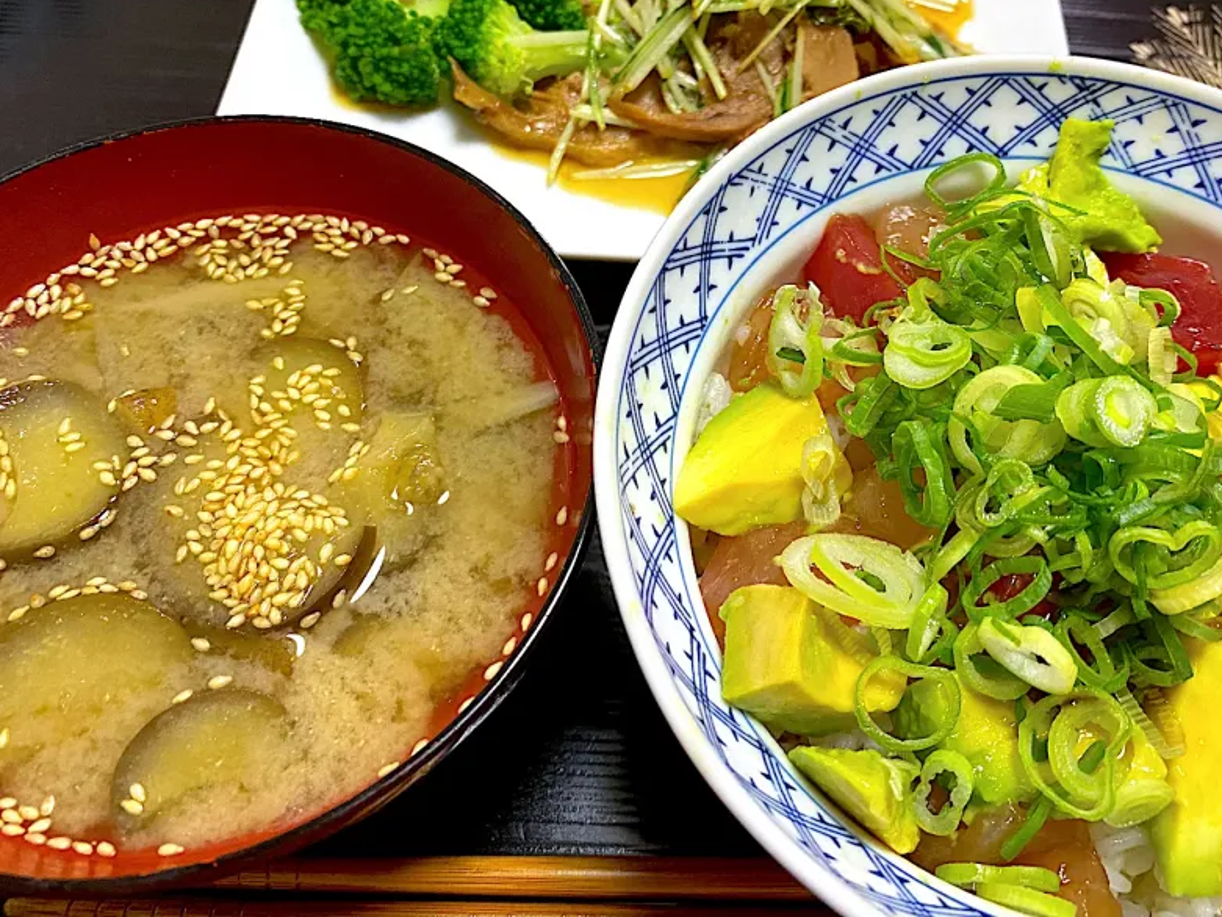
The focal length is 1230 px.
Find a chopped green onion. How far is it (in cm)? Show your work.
Position in the image: (856, 576)
Endpoints: (783, 553), (920, 598)
Apparent span = √((920 − 783)² + (598 − 553)²) = 144 px
Actual span ≈ 2.6 cm
Depth = focal length × actual span ÷ apparent span = 1230 × 2.6 ÷ 144 = 22.2 cm
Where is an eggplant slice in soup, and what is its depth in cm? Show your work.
Position in the image: (202, 759)
Endpoints: (115, 805), (285, 715)
Apparent span = √((285 − 115)² + (805 − 715)²) = 192 px
Actual span ≈ 3.6 cm
Depth = focal length × actual span ÷ apparent span = 1230 × 3.6 ÷ 192 = 23.1 cm
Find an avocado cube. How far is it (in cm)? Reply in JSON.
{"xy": [1216, 769], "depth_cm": 21.7}
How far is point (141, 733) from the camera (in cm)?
23.6
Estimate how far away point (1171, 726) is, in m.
0.224
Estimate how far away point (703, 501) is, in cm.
23.9
